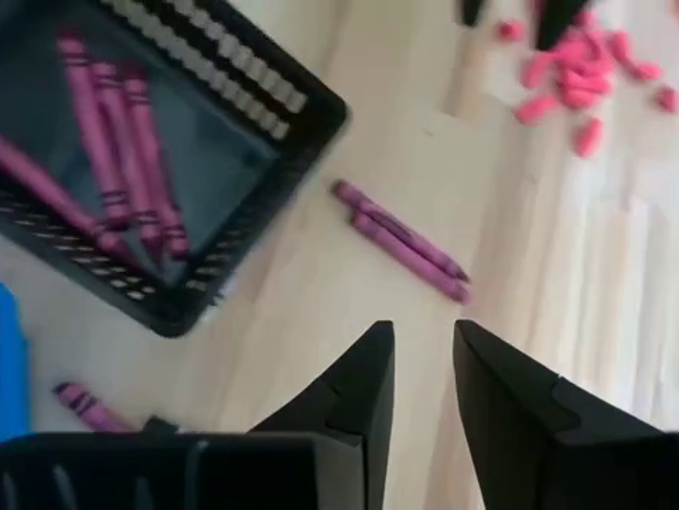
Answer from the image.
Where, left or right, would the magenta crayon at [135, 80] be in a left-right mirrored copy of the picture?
right
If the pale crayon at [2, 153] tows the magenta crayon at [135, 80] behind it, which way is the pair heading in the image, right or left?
left
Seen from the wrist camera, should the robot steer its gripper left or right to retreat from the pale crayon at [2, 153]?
right
